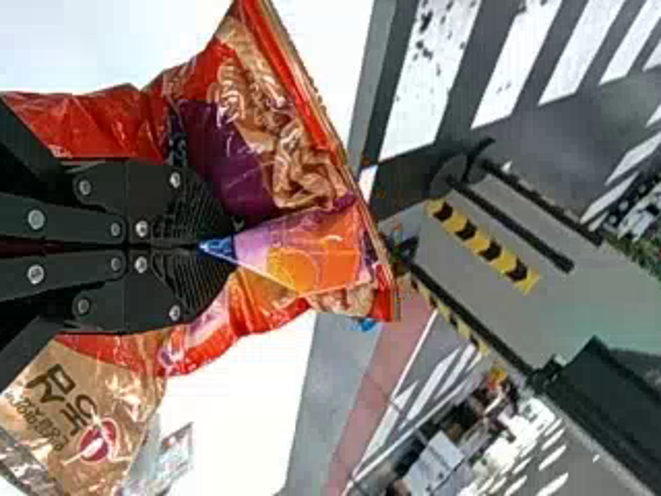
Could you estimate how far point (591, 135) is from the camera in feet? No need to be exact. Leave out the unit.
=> 13
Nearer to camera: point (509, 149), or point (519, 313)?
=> point (519, 313)
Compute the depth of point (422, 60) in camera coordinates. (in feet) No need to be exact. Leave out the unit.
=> 6
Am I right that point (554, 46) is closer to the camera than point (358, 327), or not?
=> Yes
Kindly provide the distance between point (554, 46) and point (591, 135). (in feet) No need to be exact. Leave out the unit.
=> 7
